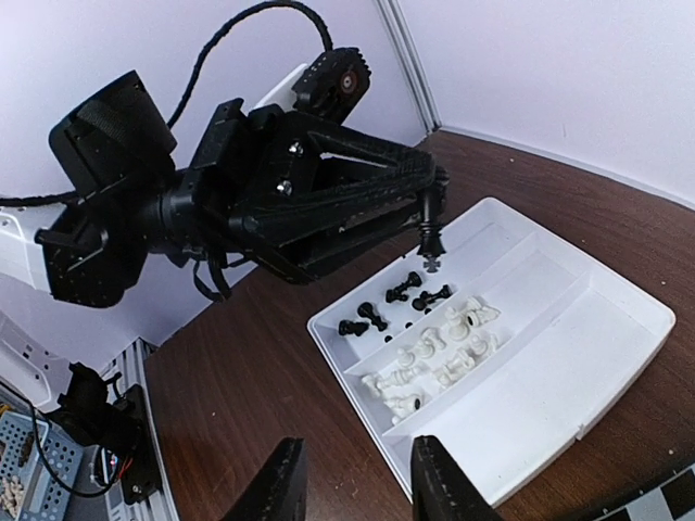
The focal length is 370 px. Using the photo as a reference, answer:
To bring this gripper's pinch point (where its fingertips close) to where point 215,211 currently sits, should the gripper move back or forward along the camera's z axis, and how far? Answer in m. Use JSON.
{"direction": "forward", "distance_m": 0.062}

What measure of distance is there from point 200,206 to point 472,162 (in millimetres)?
514

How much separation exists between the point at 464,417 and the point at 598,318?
16.4 cm

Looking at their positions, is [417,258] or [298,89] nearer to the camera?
[298,89]

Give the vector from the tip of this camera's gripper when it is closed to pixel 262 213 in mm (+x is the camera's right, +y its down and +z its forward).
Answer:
(-40, -73, 59)

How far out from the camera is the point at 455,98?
642mm

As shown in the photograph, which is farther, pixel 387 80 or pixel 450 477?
pixel 387 80

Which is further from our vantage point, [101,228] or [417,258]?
[417,258]

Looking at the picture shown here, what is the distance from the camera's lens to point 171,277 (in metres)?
0.59

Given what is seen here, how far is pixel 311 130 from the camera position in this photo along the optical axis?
0.16m

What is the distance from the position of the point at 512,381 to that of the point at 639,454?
0.14 m

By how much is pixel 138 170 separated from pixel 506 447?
0.34 metres

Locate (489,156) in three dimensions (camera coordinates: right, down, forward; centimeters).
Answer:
(22.3, -16.5, 56.2)

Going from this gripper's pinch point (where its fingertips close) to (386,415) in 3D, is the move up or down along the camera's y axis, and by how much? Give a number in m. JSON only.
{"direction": "down", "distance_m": 0.096}

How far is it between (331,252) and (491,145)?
508 millimetres

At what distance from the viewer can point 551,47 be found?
0.40 meters

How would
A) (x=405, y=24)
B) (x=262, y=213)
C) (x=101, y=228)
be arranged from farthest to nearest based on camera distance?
(x=405, y=24), (x=101, y=228), (x=262, y=213)

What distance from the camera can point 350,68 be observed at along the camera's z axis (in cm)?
21.2

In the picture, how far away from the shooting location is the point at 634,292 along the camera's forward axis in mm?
270

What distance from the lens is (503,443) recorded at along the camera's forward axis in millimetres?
269

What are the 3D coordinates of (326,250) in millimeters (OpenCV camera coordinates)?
(-13, -4, 180)

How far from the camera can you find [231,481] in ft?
1.11

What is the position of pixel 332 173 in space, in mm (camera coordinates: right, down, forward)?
(-10, -44, 190)

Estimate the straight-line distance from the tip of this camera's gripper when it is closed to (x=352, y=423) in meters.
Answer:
0.28

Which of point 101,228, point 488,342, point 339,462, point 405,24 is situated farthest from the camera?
point 405,24

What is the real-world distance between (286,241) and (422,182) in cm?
6.3

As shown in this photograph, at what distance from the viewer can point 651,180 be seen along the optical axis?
393mm
